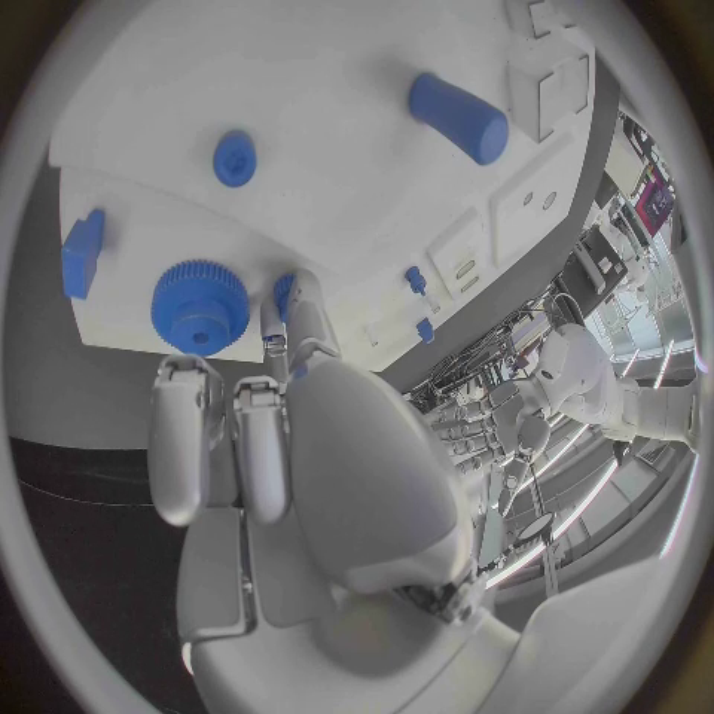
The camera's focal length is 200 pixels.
- The point at (463, 323) — depth?
- Seen from the camera, the point at (463, 323) lies at a depth of 348 mm.
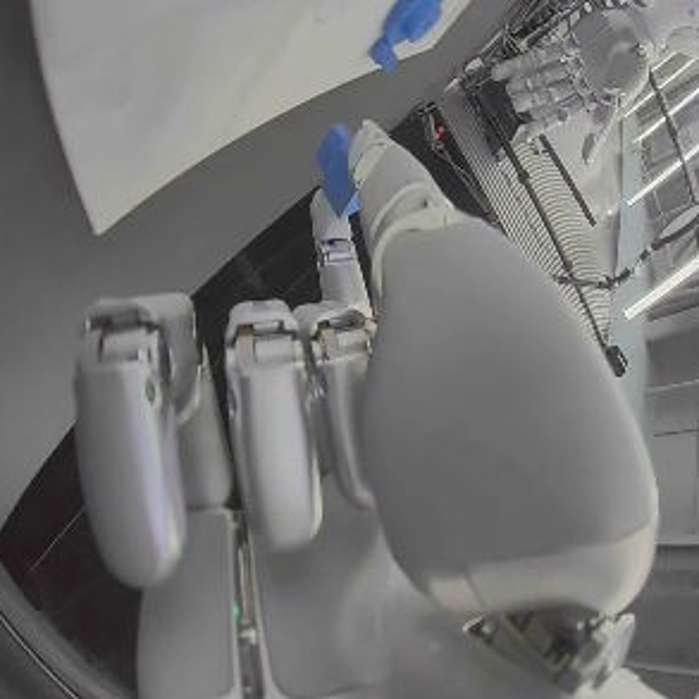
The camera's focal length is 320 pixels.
- The point at (325, 87) — depth?
- Seen from the camera, the point at (325, 87) lies at a depth of 228 mm.
